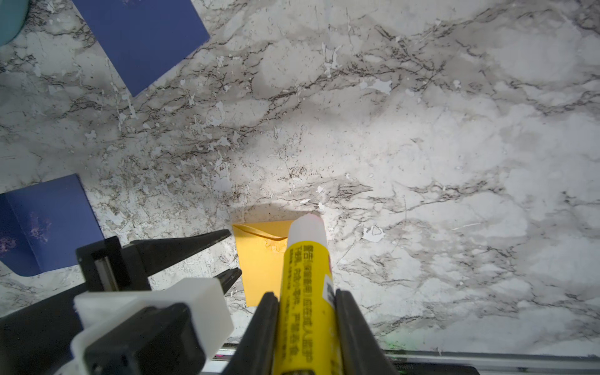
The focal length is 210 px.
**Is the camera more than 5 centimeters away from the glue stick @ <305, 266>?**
yes

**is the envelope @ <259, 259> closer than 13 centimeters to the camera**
no

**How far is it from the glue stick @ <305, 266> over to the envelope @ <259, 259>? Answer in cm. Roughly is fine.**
Somewhere around 20 centimeters.

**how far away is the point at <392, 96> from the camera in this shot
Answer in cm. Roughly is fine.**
That's 22 centimeters.

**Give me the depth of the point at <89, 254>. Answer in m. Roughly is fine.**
Around 0.13 meters.

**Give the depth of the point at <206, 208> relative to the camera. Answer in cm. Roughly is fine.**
That's 26 centimeters.

